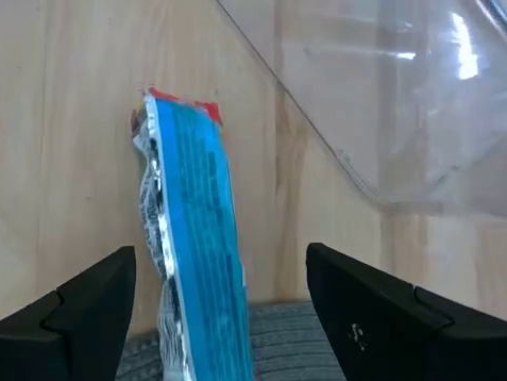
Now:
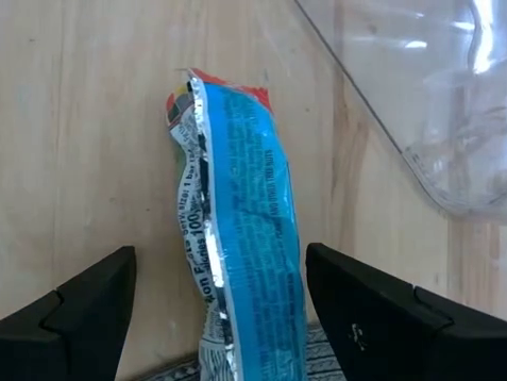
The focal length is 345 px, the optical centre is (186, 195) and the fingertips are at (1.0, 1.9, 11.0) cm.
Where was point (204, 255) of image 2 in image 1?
[159, 241]
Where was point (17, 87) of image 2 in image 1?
[8, 105]
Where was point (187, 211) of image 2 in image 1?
[146, 205]
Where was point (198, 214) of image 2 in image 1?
[155, 207]
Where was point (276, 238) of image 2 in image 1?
[218, 226]
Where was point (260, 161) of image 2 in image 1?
[205, 162]
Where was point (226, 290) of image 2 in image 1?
[175, 268]
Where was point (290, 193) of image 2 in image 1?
[230, 188]
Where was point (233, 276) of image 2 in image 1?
[181, 257]
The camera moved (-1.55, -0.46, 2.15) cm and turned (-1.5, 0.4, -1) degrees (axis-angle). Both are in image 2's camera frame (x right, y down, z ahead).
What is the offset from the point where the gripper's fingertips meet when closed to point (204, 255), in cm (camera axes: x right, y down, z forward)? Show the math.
Match in image 1: (159, 241)
Lens distortion: small
Without the rotation = (159, 241) rotated by (1.5, -0.4, 1) degrees = (156, 231)
Disparity in x = 156 - 204 = -48 px
Pixels from centre = 156 - 186 = -30 px
Depth = (focal length · move right - pixels from centre · move ahead) / disparity = (345 · (-1.55) - (-30) · 2.15) / (-48) = (-534.75 - (-64.5)) / (-48) = -470.25 / (-48) = 9.8 cm
Right of the camera = (x - centre x) · depth / focal length = (204 - 186) · 9.8 / 345 = 0.5 cm
Down from the camera = (y - centre y) · depth / focal length = (255 - 195) · 9.8 / 345 = 1.7 cm
Offset = (right, down, depth) - fingertips = (0.5, 1.7, 9.8) - (1.0, 1.9, 11.0) = (-0.5, -0.2, -1.2) cm
Between the fingers? yes
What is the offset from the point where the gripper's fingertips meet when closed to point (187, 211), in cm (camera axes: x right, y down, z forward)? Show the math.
Match in image 1: (146, 205)
Lens distortion: small
Without the rotation = (146, 205) rotated by (1.5, -0.4, 1) degrees = (143, 195)
Disparity in x = 143 - 187 = -44 px
Pixels from centre = 143 - 186 = -43 px
Depth = (focal length · move right - pixels from centre · move ahead) / disparity = (345 · (-1.55) - (-43) · 2.15) / (-44) = (-534.75 - (-92.45)) / (-44) = -442.3 / (-44) = 10.1 cm
Right of the camera = (x - centre x) · depth / focal length = (187 - 186) · 10.1 / 345 = 0.0 cm
Down from the camera = (y - centre y) · depth / focal length = (211 - 195) · 10.1 / 345 = 0.5 cm
Offset = (right, down, depth) - fingertips = (0.0, 0.5, 10.1) - (1.0, 1.9, 11.0) = (-1.0, -1.4, -0.9) cm
Between the fingers? maybe
